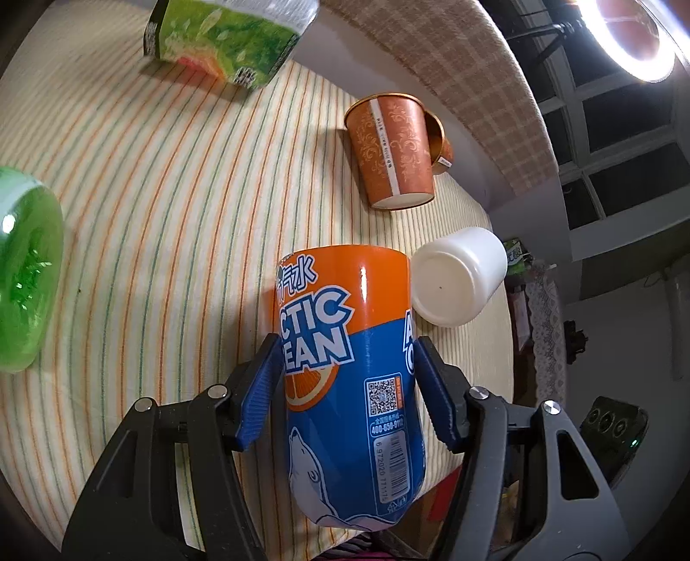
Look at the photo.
Input: Point to an orange patterned paper cup. Not visible? Then just say "can't see it".
Output: x=395, y=153
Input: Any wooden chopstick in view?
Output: No.
Input: At which pixel can you see the white plastic cup, and how far away, in centimeters? Not visible? Then just say "can't see it".
Output: x=456, y=276, 18 centimetres
Input: Point to a striped yellow tablecloth, then give the depth in centimeters. Not visible? Then just say "can't see it".
Output: x=172, y=215, 11 centimetres
Input: What's the depth of the tall orange-and-blue printed plastic cup in this frame? In centimeters, please. No need to be exact. Not visible? Then just say "can't see it".
Output: Approx. 9 centimetres.
